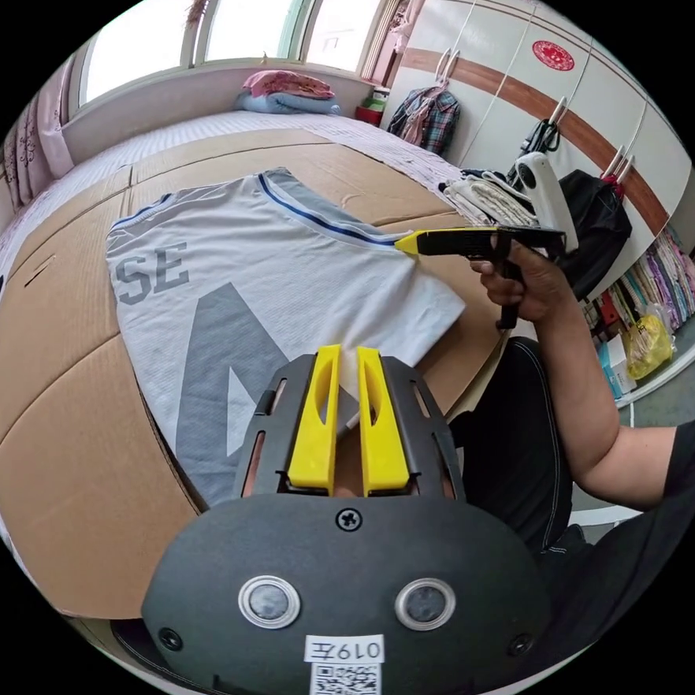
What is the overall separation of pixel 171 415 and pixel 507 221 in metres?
0.800

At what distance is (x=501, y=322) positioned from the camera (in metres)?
0.284

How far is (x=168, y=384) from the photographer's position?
167mm

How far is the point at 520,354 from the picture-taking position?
1.108 feet

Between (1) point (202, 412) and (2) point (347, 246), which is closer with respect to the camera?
(1) point (202, 412)

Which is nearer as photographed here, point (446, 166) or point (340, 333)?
point (340, 333)

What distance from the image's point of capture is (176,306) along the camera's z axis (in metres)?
0.200

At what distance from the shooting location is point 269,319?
0.726ft

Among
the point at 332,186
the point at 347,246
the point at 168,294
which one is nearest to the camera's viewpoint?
the point at 168,294

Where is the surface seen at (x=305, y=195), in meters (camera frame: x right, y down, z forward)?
(-0.076, -0.276, 0.345)

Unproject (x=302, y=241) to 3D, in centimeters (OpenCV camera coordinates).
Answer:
(-6.0, -14.2, 27.4)

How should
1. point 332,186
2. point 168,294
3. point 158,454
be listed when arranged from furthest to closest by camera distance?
point 332,186
point 168,294
point 158,454

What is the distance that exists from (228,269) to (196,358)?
0.117 m

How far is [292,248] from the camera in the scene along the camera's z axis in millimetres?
268

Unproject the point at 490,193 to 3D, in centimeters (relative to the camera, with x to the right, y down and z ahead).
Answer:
(42.3, -45.2, 47.9)

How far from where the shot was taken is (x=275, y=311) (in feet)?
0.743

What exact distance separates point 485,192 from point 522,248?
49.1 cm

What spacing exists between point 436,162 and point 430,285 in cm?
114.8

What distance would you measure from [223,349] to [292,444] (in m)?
0.164

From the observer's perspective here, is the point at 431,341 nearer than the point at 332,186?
Yes

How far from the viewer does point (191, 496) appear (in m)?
0.138

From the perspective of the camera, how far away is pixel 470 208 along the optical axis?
53.2 cm

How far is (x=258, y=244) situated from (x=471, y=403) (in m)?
0.333
